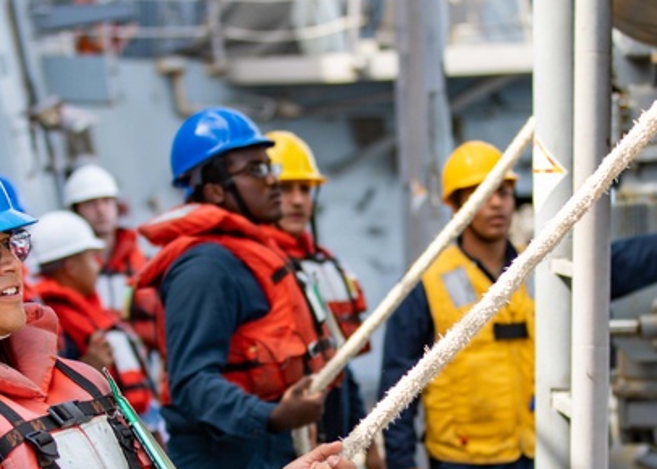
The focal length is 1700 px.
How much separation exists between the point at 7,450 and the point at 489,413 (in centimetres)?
284

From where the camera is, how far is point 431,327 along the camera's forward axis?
5362 mm

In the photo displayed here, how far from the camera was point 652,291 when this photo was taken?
5.97m

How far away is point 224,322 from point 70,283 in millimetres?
2115

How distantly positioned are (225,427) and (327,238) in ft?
48.0

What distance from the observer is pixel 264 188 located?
16.2 feet

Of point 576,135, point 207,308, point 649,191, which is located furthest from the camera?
point 649,191

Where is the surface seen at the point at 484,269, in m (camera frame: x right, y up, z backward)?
(0.50, -0.11, -5.44)

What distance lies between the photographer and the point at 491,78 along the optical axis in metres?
18.8

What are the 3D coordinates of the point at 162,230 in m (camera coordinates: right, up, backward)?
(-0.46, 0.01, -4.83)

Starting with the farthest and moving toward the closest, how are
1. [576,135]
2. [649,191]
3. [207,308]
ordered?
1. [649,191]
2. [207,308]
3. [576,135]

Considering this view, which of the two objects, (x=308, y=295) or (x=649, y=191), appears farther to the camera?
(x=649, y=191)

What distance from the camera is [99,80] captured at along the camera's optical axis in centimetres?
1390

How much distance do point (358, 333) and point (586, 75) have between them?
3.40ft

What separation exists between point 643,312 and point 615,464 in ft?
6.76

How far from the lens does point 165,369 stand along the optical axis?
4703 mm

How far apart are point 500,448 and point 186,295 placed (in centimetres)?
123

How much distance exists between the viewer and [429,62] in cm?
882

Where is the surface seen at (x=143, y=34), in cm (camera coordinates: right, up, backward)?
(-205, 222, -1922)

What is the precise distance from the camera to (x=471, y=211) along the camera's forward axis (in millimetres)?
3918

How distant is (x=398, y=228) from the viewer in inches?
751

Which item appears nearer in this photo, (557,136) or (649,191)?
(557,136)
